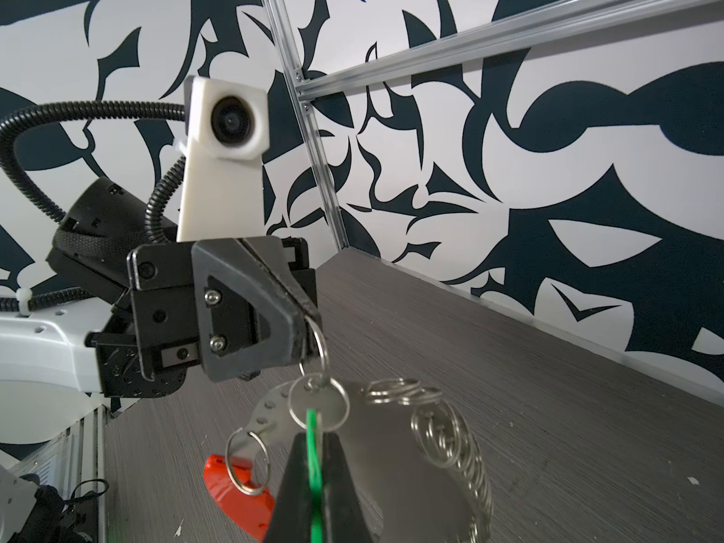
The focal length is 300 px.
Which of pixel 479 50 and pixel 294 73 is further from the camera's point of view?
pixel 294 73

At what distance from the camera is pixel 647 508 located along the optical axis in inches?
14.06

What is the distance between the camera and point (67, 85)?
18.08 inches

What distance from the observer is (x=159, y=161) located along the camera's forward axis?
58.3 cm

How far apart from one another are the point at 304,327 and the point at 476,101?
0.495 metres

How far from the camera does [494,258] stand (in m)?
0.600

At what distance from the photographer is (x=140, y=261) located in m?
0.127

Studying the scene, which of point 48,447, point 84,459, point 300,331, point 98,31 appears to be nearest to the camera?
point 300,331

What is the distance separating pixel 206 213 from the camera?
0.151 m

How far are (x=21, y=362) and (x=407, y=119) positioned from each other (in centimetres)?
60.9

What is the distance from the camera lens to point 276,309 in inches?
4.07

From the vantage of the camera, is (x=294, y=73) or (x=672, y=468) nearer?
(x=672, y=468)

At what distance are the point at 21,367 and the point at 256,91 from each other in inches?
10.64

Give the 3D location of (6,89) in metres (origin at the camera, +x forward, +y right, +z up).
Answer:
(0.411, -0.566, 0.274)

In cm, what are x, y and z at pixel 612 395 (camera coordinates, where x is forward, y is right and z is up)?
(45.1, 32.5, -15.4)

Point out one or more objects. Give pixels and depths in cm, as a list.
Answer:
- keys (313,469): 7.4 cm

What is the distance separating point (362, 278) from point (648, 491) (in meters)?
0.547

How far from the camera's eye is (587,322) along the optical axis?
0.532 metres
